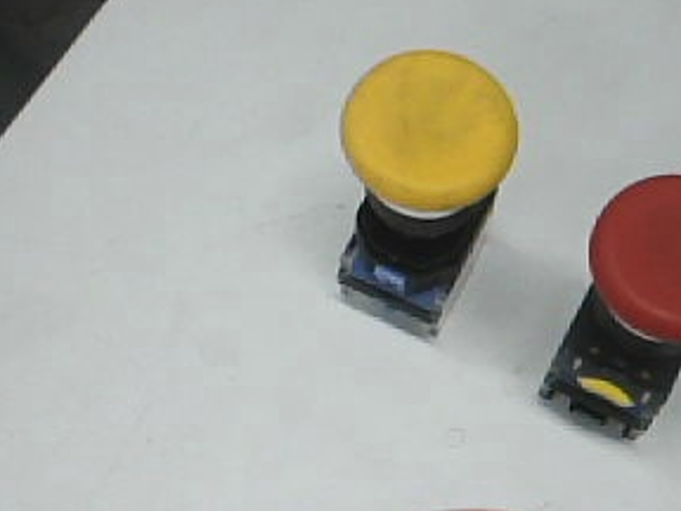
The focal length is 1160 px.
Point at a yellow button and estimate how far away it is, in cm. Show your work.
Location: (429, 121)
Opposite edges: (344, 131), (516, 131)
Apparent span = 516 − 344 = 172 px
True span ≈ 3.7 cm
Depth = focal length × true span / apparent span = 1160 × 3.7 / 172 = 25.0 cm
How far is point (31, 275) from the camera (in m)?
0.31
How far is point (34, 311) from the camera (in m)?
0.30
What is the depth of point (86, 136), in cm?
32.2
